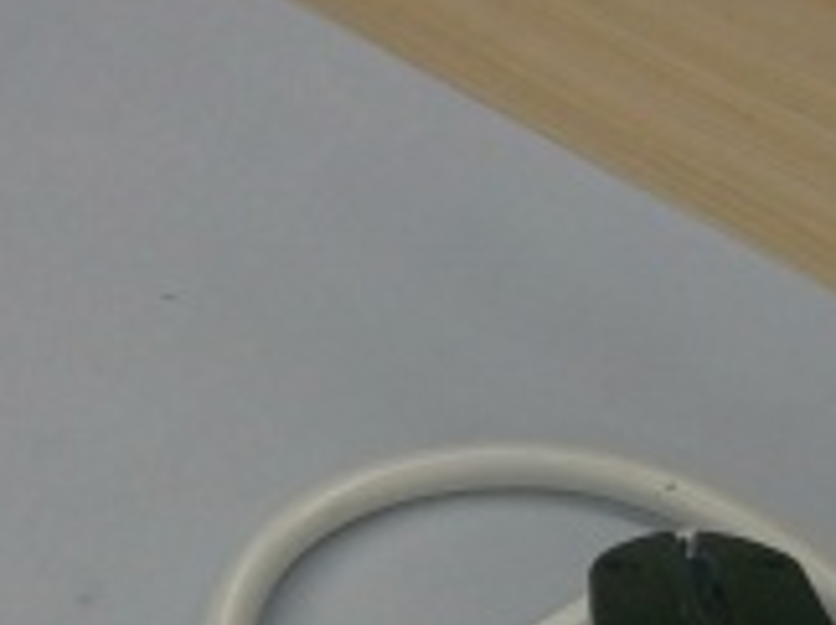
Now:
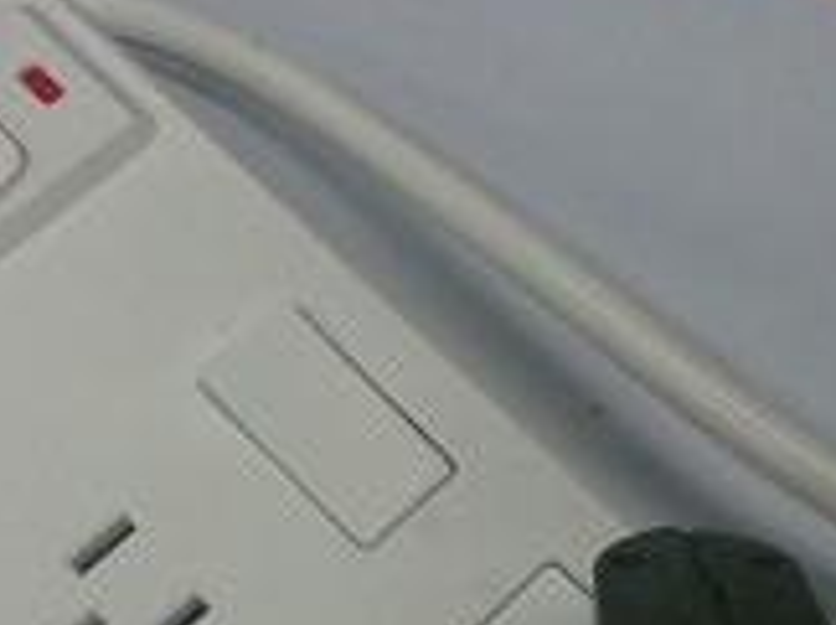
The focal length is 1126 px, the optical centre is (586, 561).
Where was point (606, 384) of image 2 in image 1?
out of view
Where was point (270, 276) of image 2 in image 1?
out of view
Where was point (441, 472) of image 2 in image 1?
out of view
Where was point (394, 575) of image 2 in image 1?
out of view
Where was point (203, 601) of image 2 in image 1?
out of view
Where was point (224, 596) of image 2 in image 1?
out of view
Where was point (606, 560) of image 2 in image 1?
on the gripper
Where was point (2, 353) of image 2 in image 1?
out of view
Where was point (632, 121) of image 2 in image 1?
out of view
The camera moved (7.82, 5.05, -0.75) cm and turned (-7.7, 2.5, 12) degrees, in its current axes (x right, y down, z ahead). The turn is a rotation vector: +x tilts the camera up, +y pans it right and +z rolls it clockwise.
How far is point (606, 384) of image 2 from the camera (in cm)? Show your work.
Match in image 1: out of view, so can't triangulate
Depth by eye ≈ 15.1 cm
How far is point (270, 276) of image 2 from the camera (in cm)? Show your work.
Match in image 1: out of view, so can't triangulate
Depth by eye ≈ 13.0 cm
